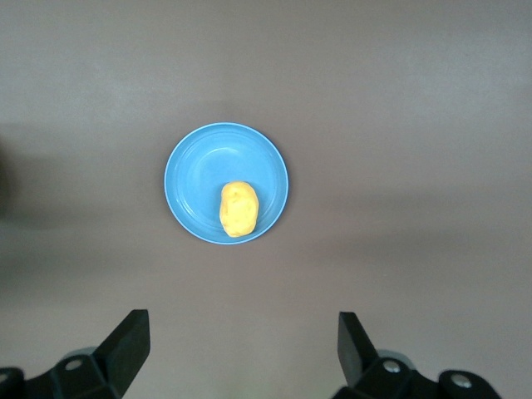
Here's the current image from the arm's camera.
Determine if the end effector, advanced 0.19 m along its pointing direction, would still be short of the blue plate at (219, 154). yes
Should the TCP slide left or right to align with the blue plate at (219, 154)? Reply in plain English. The answer is left.
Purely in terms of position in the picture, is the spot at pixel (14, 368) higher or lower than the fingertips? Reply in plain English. The spot at pixel (14, 368) is lower in the picture.
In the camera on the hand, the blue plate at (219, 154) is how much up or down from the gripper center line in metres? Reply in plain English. 0.093 m up.
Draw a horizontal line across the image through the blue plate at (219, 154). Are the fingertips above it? No.
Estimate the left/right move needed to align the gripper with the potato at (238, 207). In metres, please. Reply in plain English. Something like 0.031 m left.
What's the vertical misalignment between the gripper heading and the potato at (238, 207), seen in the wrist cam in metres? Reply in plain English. Offset is 0.011 m up.
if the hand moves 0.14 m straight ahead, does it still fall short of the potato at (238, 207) yes
